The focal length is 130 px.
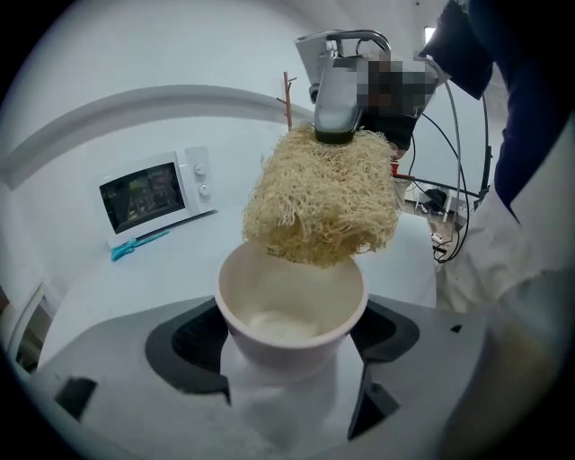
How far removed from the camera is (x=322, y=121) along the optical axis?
6.5 centimetres

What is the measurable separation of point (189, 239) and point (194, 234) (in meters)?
0.031

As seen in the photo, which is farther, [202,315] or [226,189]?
[226,189]

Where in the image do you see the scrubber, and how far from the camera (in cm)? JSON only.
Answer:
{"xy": [322, 193], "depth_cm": 5.1}

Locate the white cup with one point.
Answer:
(289,310)

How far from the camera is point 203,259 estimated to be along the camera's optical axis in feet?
0.793

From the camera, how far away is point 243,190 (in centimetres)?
105.3

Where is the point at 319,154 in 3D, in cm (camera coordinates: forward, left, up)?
(6.4, -1.6, 3.9)

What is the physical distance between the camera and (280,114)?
3.450 ft

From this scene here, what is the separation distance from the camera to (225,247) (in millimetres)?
279

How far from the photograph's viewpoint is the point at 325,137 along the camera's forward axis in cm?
6.7

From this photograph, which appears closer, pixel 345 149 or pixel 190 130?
pixel 345 149

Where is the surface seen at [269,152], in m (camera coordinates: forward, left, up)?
(1.111, 0.167, 0.683)

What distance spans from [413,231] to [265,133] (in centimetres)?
122.9

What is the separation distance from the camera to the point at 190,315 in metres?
0.052

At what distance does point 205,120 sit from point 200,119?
31 mm

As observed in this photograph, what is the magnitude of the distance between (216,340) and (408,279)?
10.07 inches

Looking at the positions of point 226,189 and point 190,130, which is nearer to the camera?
point 190,130

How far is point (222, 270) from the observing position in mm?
76
